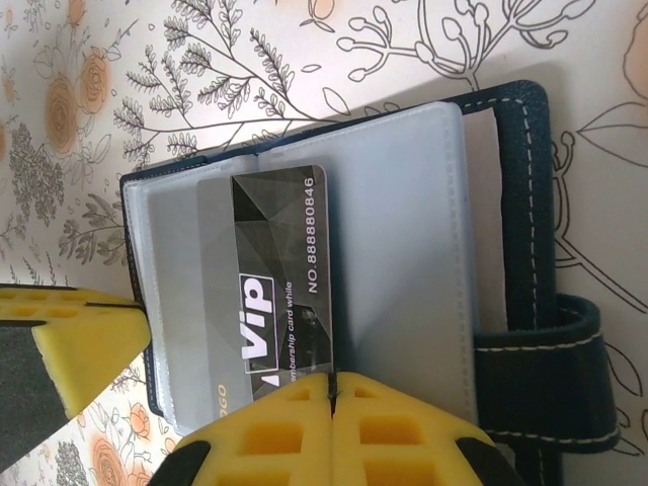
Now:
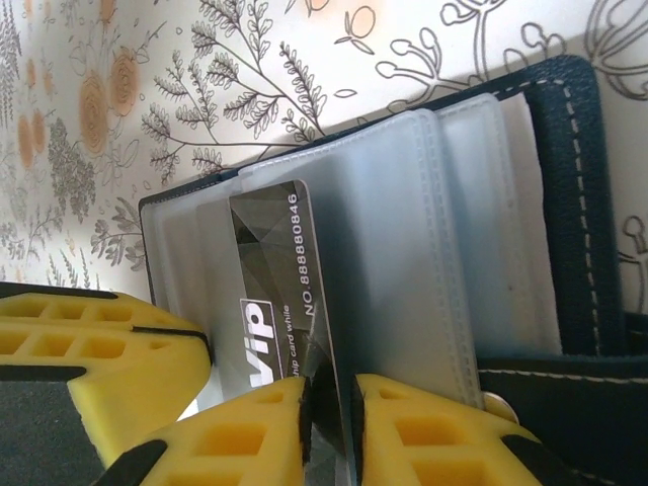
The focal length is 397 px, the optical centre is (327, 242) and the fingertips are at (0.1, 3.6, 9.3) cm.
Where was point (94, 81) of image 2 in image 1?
[62, 83]
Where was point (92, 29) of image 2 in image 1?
[59, 33]
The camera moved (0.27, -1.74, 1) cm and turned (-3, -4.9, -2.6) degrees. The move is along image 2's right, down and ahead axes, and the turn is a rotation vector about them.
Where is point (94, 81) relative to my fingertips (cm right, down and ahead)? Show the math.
Match in image 1: (62, 83)
Lens distortion: small
Without the rotation = (62, 83) rotated by (3, 4.9, 2.6) degrees = (111, 56)
Parallax in y = 56 - 81 = -25 px
Pixels from centre = 56 - 242 = -186 px
Depth = (focal length * move down - pixels from centre * move ahead) / parallax = (397 * (-1.74) - (-186) * 1) / (-25) = (-690.78 - (-186)) / (-25) = -504.78 / (-25) = 20.2 cm
Right of the camera ≈ -12.0 cm
Down from the camera ≈ -8.3 cm
From the fingertips = (right, down, depth) - fingertips = (-12.0, -8.3, 20.2) - (0.1, 3.6, 9.3) = (-12.1, -11.9, 10.9) cm
Between the fingers? no
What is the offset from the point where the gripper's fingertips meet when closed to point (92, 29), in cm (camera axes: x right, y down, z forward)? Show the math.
Match in image 1: (59, 33)
Lens distortion: small
Without the rotation = (59, 33) rotated by (3, 4.9, 2.6) degrees = (109, 6)
Parallax in y = 6 - 29 = -23 px
Pixels from centre = 6 - 242 = -236 px
Depth = (focal length * move down - pixels from centre * move ahead) / parallax = (397 * (-1.74) - (-236) * 1) / (-23) = (-690.78 - (-236)) / (-23) = -454.78 / (-23) = 19.8 cm
Right of the camera ≈ -11.9 cm
Down from the camera ≈ -10.8 cm
From the fingertips = (right, down, depth) - fingertips = (-11.9, -10.8, 19.8) - (0.1, 3.6, 9.3) = (-12.0, -14.4, 10.5) cm
Between the fingers? no
